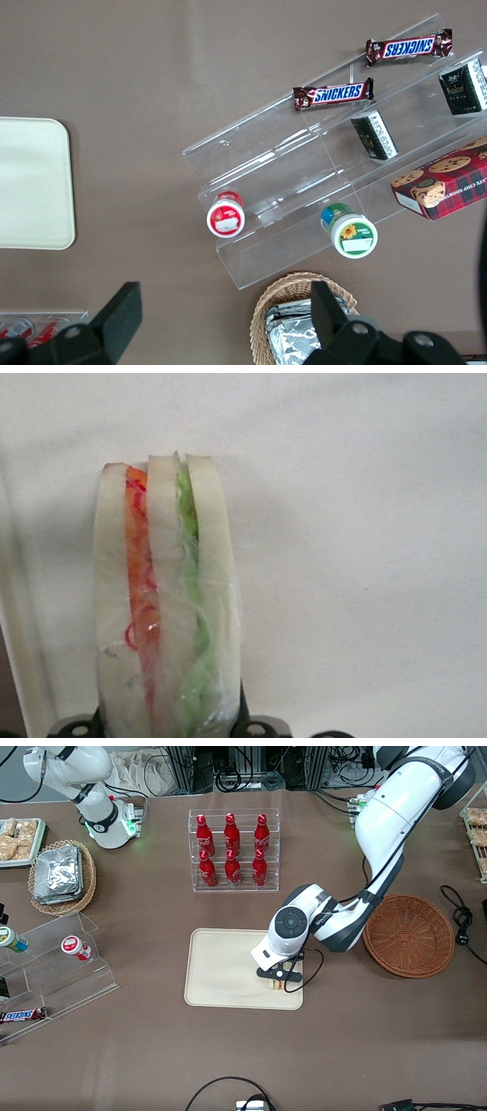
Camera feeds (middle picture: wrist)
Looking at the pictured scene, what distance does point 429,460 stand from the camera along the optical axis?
0.20 meters

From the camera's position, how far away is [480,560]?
8.63 inches

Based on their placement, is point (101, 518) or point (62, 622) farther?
point (62, 622)

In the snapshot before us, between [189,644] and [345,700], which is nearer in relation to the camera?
[189,644]

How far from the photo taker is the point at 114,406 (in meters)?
0.18

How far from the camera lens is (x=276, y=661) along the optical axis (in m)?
0.22

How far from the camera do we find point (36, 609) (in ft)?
0.66

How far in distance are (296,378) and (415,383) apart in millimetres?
54

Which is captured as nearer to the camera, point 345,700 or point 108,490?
point 108,490

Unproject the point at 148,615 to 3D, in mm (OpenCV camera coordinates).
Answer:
(-30, 19, 133)

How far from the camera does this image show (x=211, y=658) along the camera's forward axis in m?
0.13

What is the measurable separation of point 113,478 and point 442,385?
0.499 ft

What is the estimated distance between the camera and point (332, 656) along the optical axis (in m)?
0.22

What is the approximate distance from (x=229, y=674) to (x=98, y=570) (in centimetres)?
5.5

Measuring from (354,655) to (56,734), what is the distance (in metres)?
0.15

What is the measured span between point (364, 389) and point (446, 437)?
0.147 ft

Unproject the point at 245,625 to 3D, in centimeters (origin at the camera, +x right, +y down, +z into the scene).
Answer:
(0.0, 3.5, 21.4)

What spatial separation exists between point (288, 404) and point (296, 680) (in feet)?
0.45

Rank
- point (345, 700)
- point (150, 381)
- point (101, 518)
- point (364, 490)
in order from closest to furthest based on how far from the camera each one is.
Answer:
1. point (101, 518)
2. point (150, 381)
3. point (364, 490)
4. point (345, 700)

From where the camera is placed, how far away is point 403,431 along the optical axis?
0.20m

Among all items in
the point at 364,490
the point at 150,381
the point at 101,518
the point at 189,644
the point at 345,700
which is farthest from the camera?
the point at 345,700

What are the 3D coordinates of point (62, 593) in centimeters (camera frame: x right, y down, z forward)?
(-8.8, 1.9, 20.1)

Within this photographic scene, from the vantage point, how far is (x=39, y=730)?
21.0 cm
